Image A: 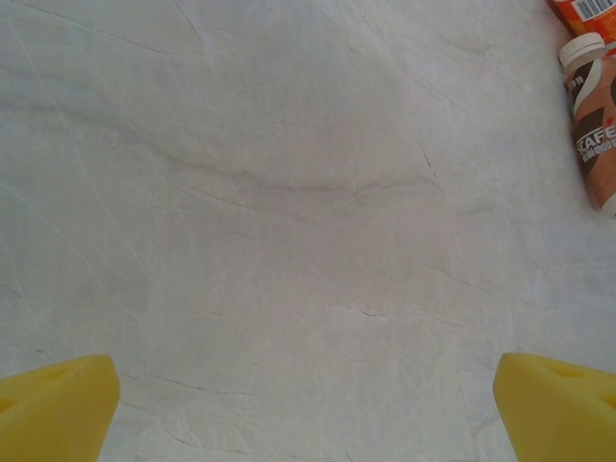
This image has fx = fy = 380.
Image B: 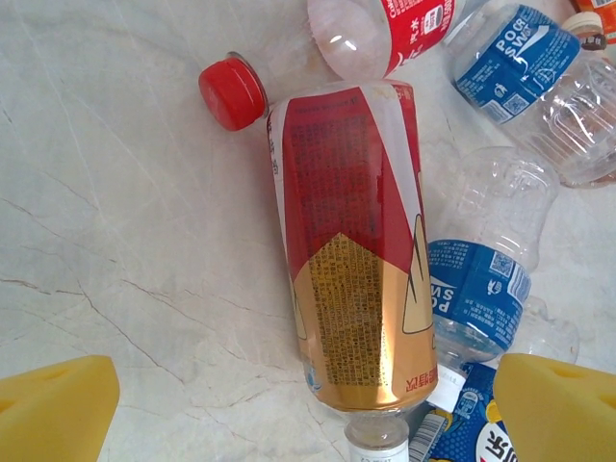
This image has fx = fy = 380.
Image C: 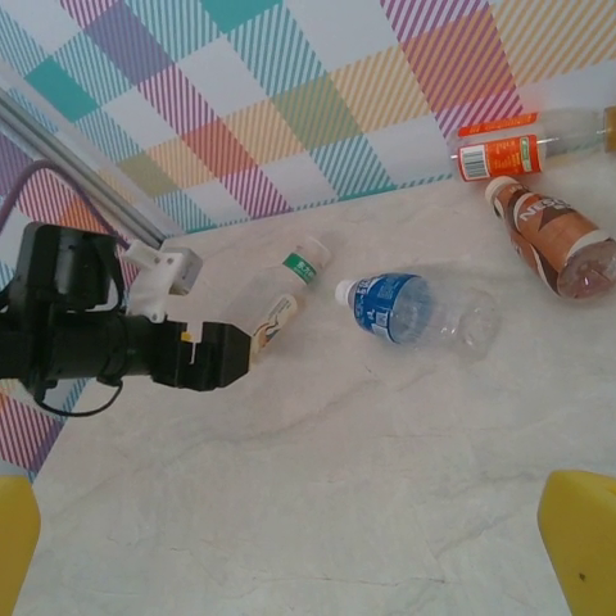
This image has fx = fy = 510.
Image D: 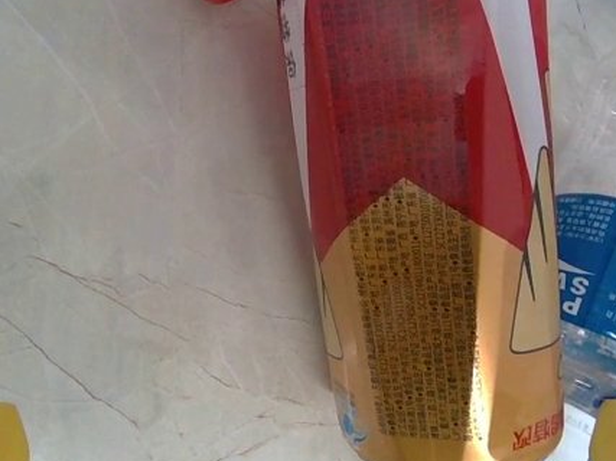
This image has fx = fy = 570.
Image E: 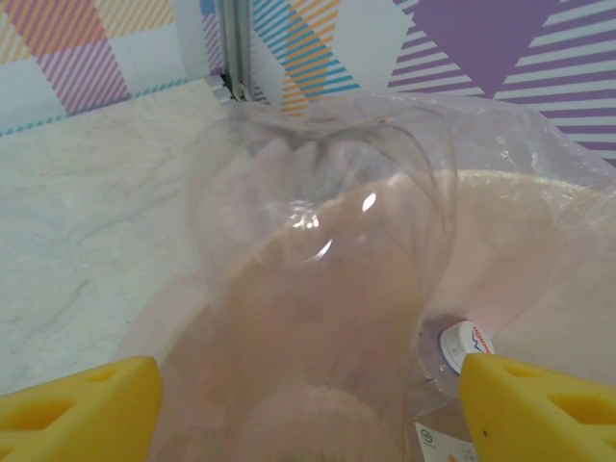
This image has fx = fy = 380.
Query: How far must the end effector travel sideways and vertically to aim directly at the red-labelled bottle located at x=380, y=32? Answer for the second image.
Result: 1.4 inches to the right and 3.1 inches up
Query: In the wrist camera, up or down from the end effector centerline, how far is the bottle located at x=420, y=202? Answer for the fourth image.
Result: 0.7 inches up
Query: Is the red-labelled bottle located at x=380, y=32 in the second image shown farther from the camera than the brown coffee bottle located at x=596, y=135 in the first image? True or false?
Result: false
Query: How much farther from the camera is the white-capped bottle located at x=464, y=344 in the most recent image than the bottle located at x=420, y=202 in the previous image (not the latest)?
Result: 4.2 inches
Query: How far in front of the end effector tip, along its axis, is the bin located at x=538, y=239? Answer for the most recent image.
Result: approx. 3.3 inches
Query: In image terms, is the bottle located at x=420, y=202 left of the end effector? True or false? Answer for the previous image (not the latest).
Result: false
